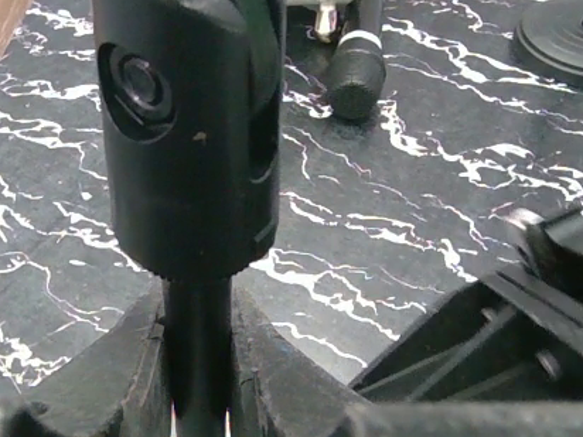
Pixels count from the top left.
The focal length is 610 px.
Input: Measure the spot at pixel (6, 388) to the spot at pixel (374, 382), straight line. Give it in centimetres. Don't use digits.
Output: twenty-five centimetres
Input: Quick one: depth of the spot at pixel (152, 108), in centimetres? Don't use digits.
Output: eight centimetres
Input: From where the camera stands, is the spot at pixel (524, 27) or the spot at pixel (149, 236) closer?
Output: the spot at pixel (149, 236)
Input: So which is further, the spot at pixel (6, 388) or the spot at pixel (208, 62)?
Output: the spot at pixel (6, 388)
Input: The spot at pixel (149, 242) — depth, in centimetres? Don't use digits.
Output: nine centimetres
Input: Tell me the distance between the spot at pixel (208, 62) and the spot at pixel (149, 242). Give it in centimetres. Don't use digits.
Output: three centimetres
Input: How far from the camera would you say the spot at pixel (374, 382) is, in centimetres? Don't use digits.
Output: eighteen centimetres
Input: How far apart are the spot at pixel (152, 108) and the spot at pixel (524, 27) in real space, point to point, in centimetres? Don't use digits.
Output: fifty-five centimetres
